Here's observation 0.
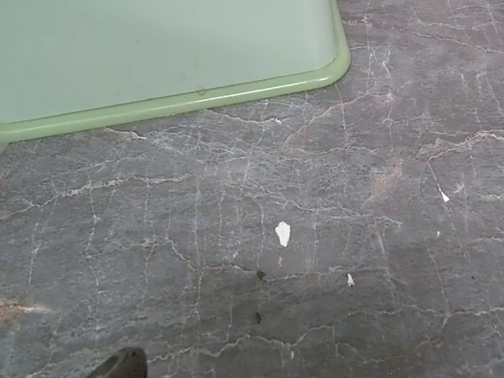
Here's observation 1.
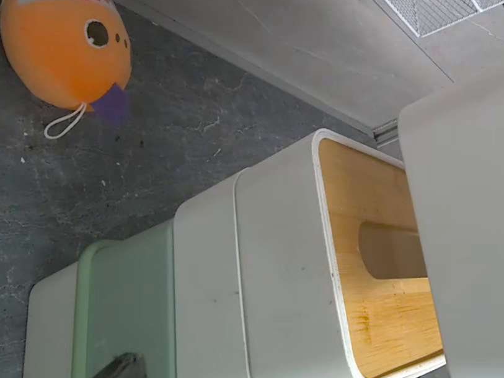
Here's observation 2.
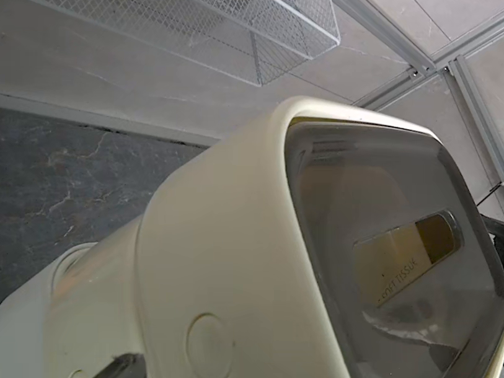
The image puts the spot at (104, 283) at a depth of 17.3 cm.
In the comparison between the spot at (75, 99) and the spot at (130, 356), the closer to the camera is the spot at (130, 356).
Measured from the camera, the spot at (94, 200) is 67.5 cm away.
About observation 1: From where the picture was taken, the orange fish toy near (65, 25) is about 38.8 cm away.
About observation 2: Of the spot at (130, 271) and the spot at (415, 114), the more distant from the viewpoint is the spot at (415, 114).
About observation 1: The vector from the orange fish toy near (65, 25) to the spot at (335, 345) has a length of 33.9 cm.
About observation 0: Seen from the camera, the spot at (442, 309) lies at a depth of 14.8 cm.
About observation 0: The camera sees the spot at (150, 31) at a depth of 20.0 cm.
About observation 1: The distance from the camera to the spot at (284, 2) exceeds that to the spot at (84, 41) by 21.6 cm.
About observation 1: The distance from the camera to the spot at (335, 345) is 18.3 cm.
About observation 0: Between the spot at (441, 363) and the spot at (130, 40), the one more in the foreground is the spot at (441, 363).
